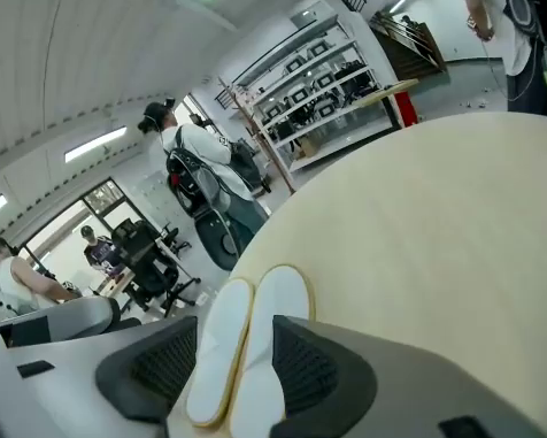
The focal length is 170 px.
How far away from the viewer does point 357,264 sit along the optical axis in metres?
0.280

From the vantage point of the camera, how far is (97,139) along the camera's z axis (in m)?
1.695

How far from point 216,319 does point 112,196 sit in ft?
15.614

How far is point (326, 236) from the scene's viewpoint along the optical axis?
1.226 feet

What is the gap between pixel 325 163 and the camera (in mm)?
2920

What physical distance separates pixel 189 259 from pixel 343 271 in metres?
3.239

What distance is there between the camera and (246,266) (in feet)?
1.441

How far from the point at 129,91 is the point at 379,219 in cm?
361.5

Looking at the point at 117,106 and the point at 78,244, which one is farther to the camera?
the point at 78,244

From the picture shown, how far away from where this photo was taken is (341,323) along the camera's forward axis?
21.5cm

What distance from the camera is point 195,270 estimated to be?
8.114 feet

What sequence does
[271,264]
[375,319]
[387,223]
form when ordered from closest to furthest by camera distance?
[375,319] < [387,223] < [271,264]

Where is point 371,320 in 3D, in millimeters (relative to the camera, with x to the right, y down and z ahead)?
(132, 125, 198)

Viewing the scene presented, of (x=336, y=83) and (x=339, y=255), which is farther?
(x=336, y=83)

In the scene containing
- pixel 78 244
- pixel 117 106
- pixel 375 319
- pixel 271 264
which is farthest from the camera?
pixel 78 244

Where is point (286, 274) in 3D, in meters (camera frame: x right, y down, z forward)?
(0.028, 0.107, 0.335)

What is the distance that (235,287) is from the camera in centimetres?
37.5

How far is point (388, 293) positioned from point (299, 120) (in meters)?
3.257

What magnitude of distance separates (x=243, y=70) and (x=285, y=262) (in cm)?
928.8

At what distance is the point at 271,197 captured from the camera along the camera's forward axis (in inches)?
125.34

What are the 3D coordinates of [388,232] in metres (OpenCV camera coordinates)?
(0.205, 0.022, 0.293)

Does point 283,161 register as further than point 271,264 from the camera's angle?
Yes

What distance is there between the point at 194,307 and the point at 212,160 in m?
1.651
